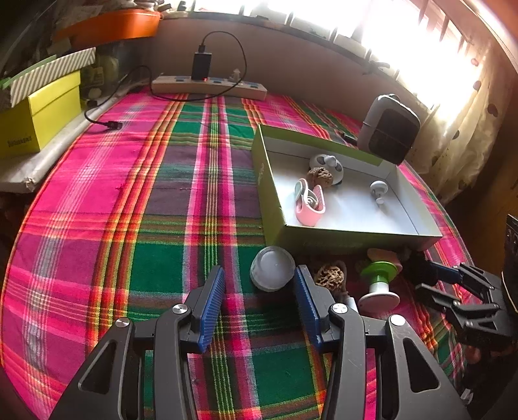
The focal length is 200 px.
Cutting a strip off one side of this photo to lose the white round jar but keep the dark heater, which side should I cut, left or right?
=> left
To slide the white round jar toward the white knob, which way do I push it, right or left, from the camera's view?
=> right
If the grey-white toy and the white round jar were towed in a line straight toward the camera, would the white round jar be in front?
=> yes
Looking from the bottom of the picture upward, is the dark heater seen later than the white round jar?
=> yes
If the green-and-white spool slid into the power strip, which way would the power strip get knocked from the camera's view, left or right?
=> left
